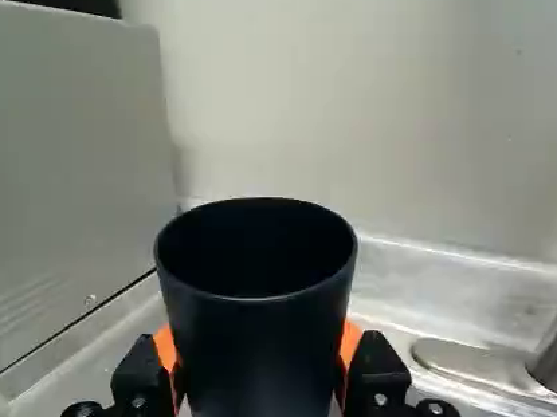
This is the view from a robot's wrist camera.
please estimate depth for the shallow tray seen at column 70, row 376
Approx. 290mm
How far away does the spot at column 482, row 107 sit from the point where this was shot?
Approx. 371mm
What's the camera's distance to the spot at column 461, row 382?
Approx. 315mm
distance camera the spot at column 98, row 154
Approx. 337mm
Compute the norm of the vector from the shallow tray seen at column 70, row 376 to the spot at column 461, row 382.
Approx. 400mm
